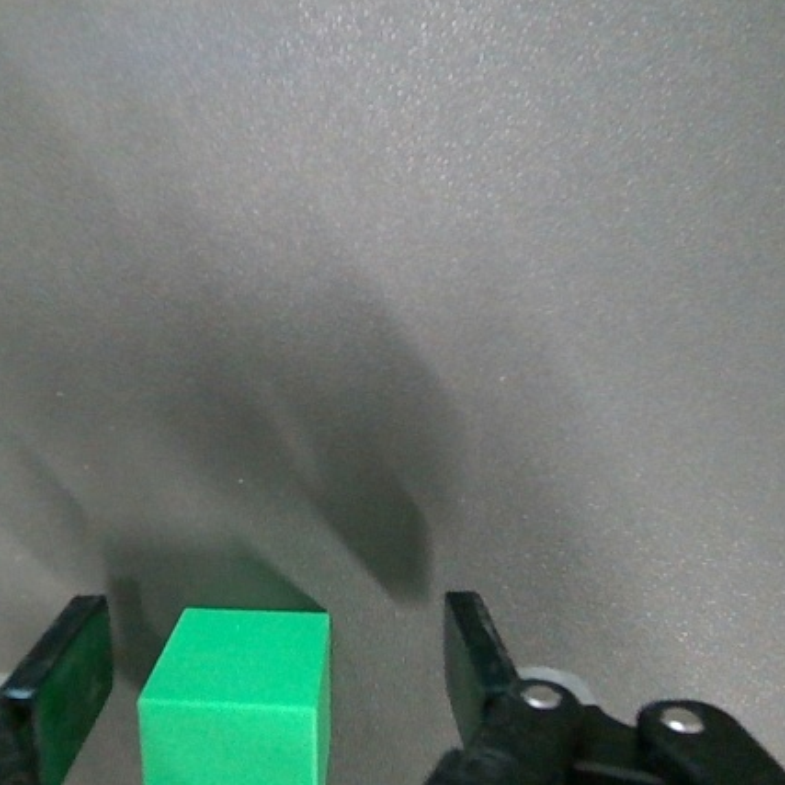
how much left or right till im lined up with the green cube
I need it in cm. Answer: 0.7 centimeters to the left
